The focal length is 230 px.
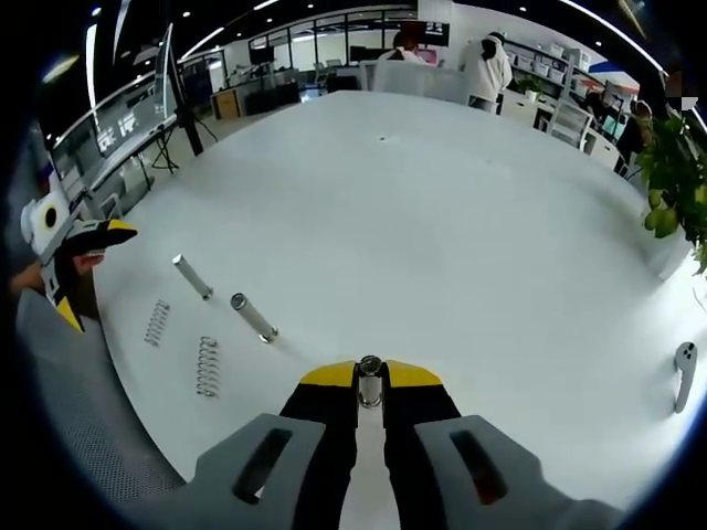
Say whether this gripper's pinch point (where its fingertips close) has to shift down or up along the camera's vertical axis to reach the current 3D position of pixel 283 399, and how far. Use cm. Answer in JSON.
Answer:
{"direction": "down", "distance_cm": 4.1}

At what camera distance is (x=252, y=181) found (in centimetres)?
34.9

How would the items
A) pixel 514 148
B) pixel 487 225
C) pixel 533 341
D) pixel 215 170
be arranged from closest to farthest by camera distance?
pixel 533 341 → pixel 487 225 → pixel 215 170 → pixel 514 148

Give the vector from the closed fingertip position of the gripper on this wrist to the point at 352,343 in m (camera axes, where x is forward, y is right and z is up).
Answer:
(0.048, -0.011, -0.003)

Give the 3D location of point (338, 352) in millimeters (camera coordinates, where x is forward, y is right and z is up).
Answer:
(169, -18, -71)

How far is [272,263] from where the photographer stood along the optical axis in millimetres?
231

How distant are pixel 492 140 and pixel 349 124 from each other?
1.202 ft

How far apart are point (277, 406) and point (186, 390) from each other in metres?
0.094

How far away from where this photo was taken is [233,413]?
0.133 m

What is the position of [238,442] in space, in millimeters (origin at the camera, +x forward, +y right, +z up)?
(43, -34, -50)

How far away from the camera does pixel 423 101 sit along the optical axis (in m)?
0.750

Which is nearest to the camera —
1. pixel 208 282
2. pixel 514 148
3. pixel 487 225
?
pixel 208 282

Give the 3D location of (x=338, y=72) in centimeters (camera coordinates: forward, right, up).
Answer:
(393.1, -52.6, 415.8)

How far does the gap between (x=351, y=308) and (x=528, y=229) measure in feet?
0.825

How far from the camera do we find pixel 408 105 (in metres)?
0.679

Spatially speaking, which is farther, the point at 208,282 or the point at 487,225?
the point at 487,225

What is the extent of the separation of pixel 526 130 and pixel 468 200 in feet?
2.222

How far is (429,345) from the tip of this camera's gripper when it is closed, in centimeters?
6.6

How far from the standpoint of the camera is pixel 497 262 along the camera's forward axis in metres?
0.221

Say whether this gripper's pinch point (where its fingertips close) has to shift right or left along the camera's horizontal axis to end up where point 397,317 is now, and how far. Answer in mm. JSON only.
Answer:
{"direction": "right", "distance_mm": 25}

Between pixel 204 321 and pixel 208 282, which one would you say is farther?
pixel 208 282

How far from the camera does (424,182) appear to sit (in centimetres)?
32.1

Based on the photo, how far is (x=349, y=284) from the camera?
0.211 meters

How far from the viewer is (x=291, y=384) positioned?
15.2cm

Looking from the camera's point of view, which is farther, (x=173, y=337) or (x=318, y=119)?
(x=318, y=119)

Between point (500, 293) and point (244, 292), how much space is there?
0.248m

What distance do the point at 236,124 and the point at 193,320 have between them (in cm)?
499.4
